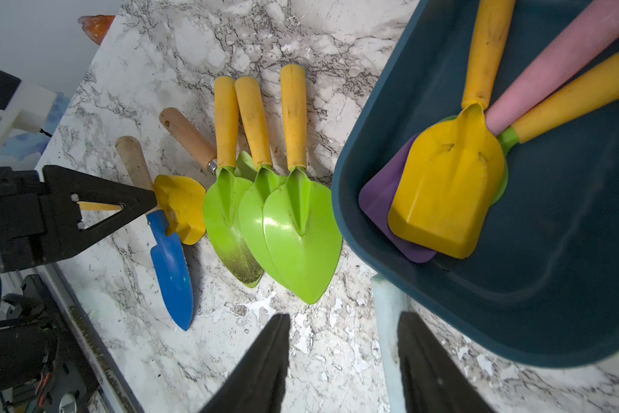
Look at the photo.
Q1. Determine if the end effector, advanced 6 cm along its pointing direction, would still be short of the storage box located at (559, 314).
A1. No

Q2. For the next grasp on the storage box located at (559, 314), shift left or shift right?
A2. Right

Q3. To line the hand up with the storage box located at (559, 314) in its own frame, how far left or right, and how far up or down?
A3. 12.6 cm right / 3.7 cm down

